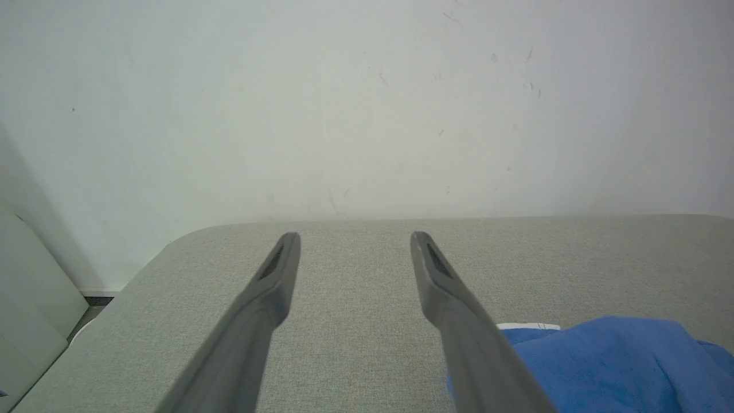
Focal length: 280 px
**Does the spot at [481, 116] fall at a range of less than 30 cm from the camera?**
No

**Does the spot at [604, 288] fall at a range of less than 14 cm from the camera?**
No

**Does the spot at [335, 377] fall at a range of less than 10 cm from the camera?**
No

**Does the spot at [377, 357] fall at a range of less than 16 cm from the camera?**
No

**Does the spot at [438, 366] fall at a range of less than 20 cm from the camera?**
No

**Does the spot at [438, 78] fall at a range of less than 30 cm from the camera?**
No

